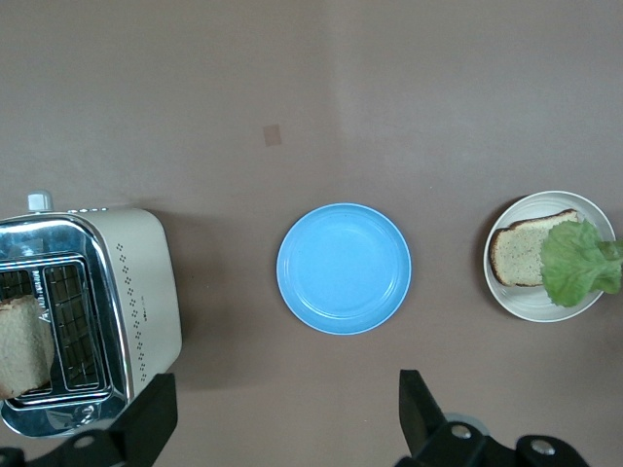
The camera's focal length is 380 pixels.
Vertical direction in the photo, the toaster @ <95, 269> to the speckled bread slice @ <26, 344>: down.
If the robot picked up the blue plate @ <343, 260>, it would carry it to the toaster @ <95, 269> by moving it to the left in the frame.
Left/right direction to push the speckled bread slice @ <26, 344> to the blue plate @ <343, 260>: right.
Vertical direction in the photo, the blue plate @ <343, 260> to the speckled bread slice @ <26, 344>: down.
